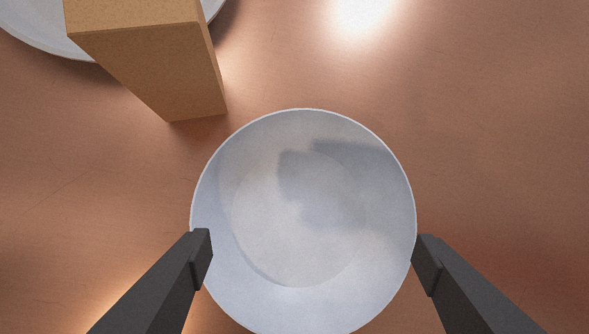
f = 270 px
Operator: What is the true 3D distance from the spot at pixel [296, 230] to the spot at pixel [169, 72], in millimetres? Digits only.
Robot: 153
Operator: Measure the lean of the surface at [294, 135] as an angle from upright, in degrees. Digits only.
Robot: 44
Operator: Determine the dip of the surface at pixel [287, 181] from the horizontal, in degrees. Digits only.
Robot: 0
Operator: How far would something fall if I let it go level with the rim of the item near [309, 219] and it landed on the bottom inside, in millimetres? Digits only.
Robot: 41
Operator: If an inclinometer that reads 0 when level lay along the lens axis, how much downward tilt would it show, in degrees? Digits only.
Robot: 79
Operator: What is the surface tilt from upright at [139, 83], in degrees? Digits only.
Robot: 0
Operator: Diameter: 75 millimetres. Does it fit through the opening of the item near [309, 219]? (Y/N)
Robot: Y
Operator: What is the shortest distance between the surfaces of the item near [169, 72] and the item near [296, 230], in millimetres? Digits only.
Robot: 30
